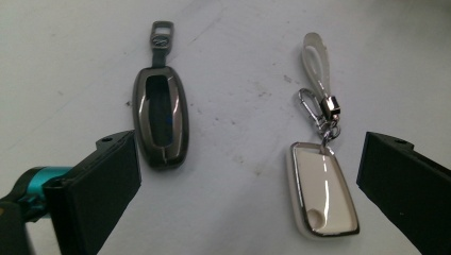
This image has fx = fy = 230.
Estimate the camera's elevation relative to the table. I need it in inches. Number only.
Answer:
6.7
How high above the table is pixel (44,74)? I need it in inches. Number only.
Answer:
0.0
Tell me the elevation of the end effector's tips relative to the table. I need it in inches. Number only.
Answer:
2.6
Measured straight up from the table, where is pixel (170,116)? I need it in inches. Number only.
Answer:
0.6
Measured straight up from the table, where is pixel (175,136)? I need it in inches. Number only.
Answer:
0.6
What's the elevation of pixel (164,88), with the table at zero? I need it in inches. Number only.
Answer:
0.7
